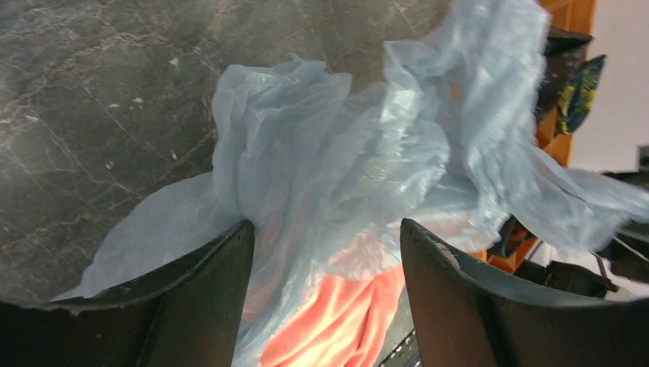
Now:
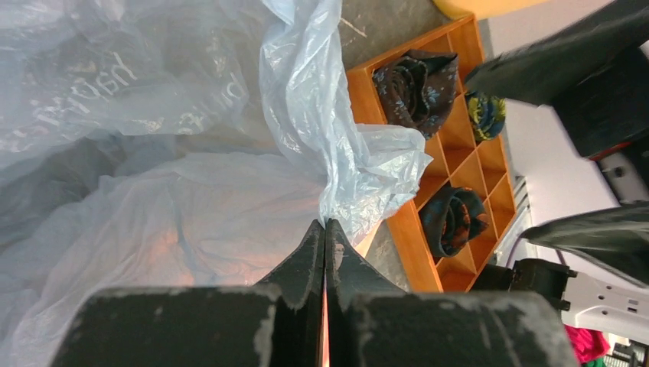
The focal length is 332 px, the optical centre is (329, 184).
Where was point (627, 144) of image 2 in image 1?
moved
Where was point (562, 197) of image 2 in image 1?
hidden
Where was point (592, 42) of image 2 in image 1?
moved
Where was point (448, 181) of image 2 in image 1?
hidden
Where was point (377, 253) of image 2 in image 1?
hidden
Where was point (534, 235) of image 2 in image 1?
moved
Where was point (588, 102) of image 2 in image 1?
moved
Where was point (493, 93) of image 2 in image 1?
moved
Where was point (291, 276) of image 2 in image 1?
on the gripper
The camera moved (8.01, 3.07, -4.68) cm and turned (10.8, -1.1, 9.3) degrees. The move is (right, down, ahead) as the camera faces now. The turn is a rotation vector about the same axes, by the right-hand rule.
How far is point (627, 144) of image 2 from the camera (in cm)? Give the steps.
In image 1: it moved, so can't triangulate
Depth by eye ~ 17.5 cm
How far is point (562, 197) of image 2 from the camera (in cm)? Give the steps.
In image 1: hidden, so can't triangulate
Depth by eye ~ 69.7 cm
